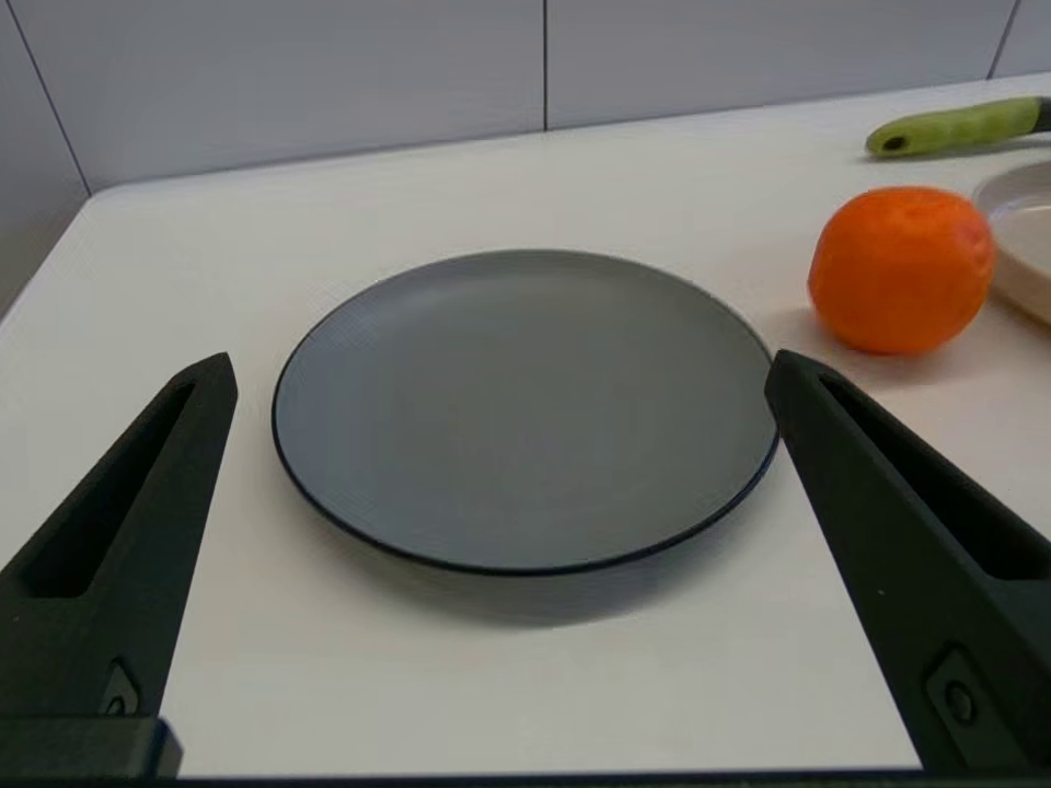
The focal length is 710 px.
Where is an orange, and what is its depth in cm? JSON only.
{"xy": [902, 258], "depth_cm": 30.5}
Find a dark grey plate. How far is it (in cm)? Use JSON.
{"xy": [522, 423], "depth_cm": 32.0}
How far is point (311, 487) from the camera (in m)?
0.279
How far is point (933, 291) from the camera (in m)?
0.305
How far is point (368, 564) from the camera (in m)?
0.272
